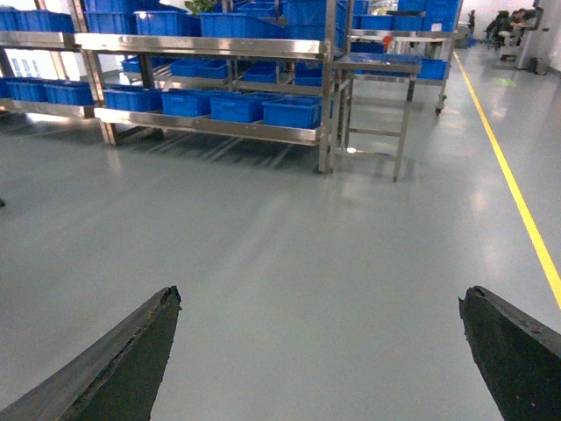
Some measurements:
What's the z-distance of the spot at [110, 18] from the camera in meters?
2.5m
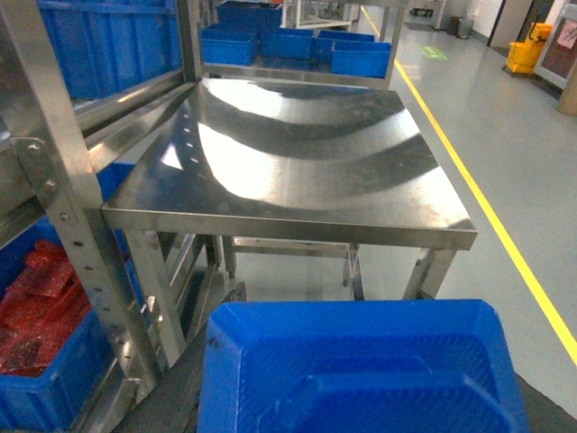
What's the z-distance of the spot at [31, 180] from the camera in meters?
0.4m
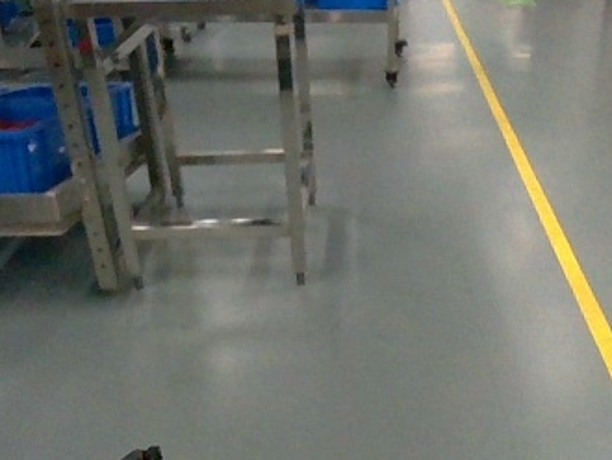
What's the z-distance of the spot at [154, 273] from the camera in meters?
2.3m
